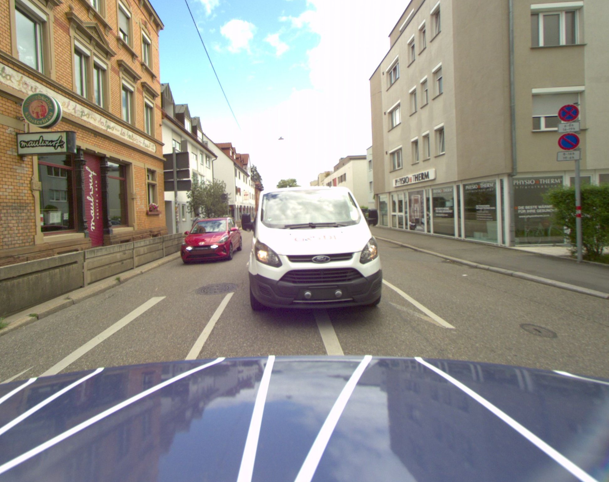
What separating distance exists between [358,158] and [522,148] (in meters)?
46.3

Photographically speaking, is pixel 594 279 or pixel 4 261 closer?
pixel 4 261

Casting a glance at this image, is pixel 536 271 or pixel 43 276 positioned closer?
pixel 43 276

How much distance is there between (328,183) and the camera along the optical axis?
69869 mm

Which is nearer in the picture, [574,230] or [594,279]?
[594,279]

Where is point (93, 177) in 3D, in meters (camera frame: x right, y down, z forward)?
(-7.21, -2.15, 8.75)

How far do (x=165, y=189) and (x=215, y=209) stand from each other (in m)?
11.4

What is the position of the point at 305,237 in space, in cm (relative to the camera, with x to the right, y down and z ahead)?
(-2, -6, 412)

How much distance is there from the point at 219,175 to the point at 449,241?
35175 millimetres

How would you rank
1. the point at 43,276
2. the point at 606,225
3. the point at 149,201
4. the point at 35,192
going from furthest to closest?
the point at 149,201 → the point at 606,225 → the point at 35,192 → the point at 43,276

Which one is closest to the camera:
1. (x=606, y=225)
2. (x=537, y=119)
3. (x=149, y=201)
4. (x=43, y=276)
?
(x=43, y=276)

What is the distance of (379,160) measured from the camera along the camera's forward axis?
21.7m

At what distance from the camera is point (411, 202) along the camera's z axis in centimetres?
1763

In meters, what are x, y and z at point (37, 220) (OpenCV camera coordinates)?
(-6.77, -0.49, 6.44)

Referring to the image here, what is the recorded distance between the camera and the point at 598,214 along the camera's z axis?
24.6 feet

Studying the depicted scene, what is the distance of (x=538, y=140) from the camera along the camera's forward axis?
10.1m

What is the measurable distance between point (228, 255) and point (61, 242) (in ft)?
15.4

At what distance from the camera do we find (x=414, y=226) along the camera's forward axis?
17619 mm

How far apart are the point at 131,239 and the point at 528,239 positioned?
16443 millimetres

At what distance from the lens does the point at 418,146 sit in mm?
16429

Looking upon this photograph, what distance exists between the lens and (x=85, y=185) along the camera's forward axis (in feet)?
27.3

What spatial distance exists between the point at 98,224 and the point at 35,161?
344 cm

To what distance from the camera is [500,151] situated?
1029 cm
